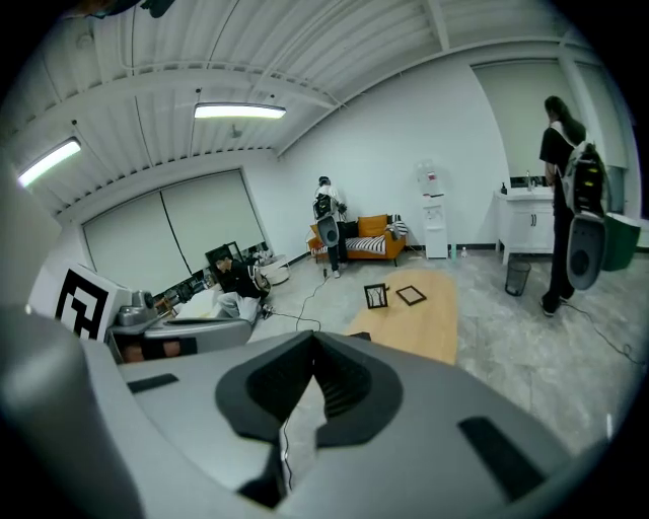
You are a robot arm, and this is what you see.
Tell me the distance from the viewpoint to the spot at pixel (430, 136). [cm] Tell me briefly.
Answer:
In this image, the depth of the spot at pixel (430, 136) is roughly 139.5 centimetres.
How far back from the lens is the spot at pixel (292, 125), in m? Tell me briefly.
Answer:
The z-distance from the camera to the spot at pixel (292, 125) is 2.344 metres.
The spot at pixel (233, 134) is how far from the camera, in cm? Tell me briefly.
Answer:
Looking through the camera, the spot at pixel (233, 134) is about 157.8 centimetres away.
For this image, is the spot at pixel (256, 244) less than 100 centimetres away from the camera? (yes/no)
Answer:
no
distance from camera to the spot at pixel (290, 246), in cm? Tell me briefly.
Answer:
In this image, the depth of the spot at pixel (290, 246) is roughly 358.3 centimetres.
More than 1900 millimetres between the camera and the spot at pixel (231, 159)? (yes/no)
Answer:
yes
